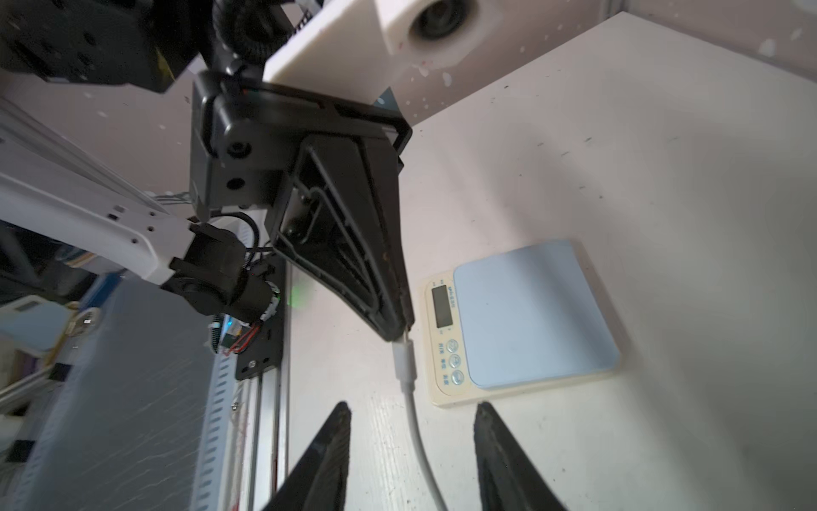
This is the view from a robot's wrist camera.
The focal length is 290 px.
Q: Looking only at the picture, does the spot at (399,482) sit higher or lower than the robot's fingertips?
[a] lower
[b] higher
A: [a]
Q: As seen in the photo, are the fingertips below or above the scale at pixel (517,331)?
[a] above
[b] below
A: [b]
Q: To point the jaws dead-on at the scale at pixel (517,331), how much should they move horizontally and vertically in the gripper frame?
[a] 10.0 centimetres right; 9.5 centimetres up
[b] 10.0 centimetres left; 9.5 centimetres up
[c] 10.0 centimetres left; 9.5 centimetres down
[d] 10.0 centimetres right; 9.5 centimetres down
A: [d]
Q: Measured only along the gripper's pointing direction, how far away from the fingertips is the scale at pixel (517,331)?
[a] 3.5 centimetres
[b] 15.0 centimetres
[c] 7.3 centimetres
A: [b]
